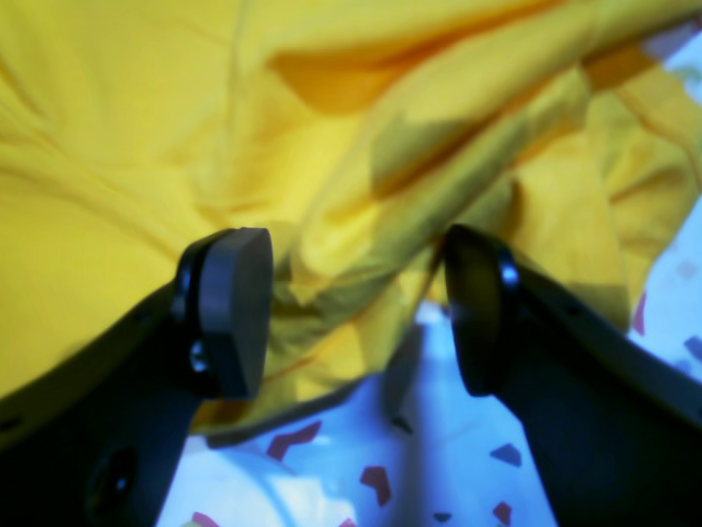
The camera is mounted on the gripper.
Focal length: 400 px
- Camera-wise, the spot at x=480, y=267 or the spot at x=63, y=394, which is closer? Answer in JSON.
- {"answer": "spot at x=63, y=394"}
- Which lies at a shorter distance from the camera: the spot at x=675, y=464 or the spot at x=117, y=332? Answer in JSON.
- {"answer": "spot at x=675, y=464"}
- How far is it from the spot at x=675, y=464 over to the spot at x=63, y=394 (m)? A rough figure will do. Answer in JSON.
- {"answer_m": 0.08}
- Estimate the camera's range to the spot at x=505, y=279. Answer in m. A rough figure will do. Answer in JSON.
- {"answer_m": 0.08}
- How far from the camera would you say the spot at x=191, y=280 is (m)? A rough figure will do. Answer in JSON.
- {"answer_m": 0.08}
- Along the viewing direction, how far away is the spot at x=538, y=363 (m)? A rough figure will do. Answer in JSON.
- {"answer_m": 0.08}
- Please give distance of the spot at x=480, y=267 from the spot at x=117, y=332. Answer in m. A rough figure will do. Answer in JSON.
- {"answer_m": 0.07}
- Work out how far the spot at x=191, y=280 is from the spot at x=505, y=279. Answer in m. A rough figure will do. Answer in JSON.
- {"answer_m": 0.06}
